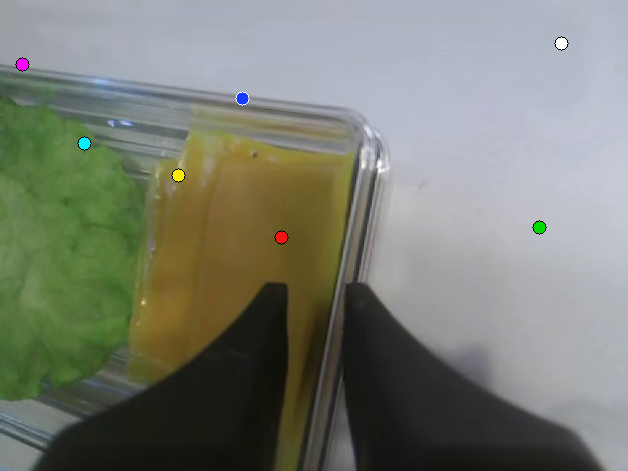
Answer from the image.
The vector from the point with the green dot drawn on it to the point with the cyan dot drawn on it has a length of 17.2cm.
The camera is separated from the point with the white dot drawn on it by 16.5cm.
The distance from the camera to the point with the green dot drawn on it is 16.8cm.
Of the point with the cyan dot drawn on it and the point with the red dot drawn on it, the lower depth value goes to the point with the red dot drawn on it.
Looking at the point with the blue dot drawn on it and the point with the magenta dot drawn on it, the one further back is the point with the magenta dot drawn on it.
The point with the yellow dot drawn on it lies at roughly 17.3cm from the camera.
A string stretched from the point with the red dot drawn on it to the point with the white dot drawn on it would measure 11.6cm.
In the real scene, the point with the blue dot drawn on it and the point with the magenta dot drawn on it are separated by 12.0cm, point to point.
